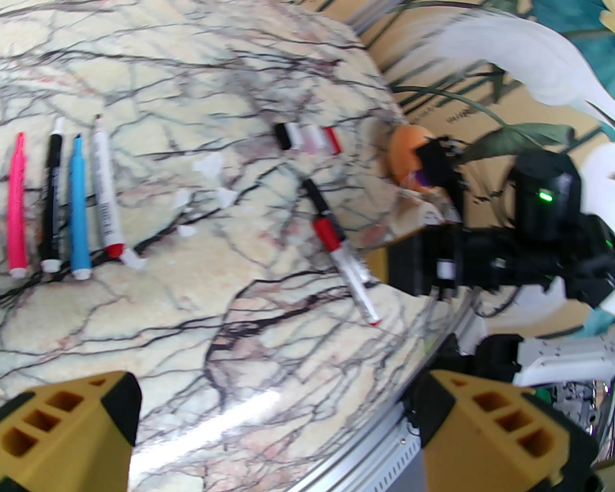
[request] Is the distance from the camera to point (162,94) greater than the distance to point (177,371)?
[reply] Yes.
[request] Could you estimate how far point (527,95) is from the camera?
[reply] Estimated at 45.4 cm.
[request] I want to know how far point (536,333) is from the camera.
[reply] Roughly 53.6 cm from the viewpoint.
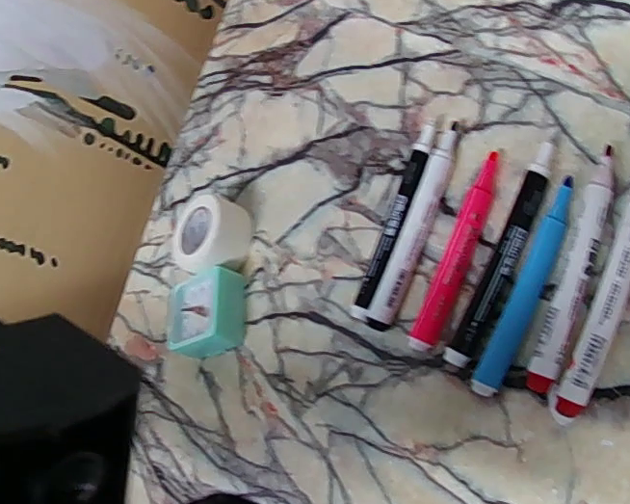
[request] Is the distance from the camera to point (153,28) greater than the distance to point (569,14)?
[reply] Yes.
[request] Could you estimate how far point (616,189) is from the camera?
[reply] Estimated at 31.2 cm.
[request] I want to know how far point (455,87) is from the camera.
[reply] Roughly 41.8 cm from the viewpoint.
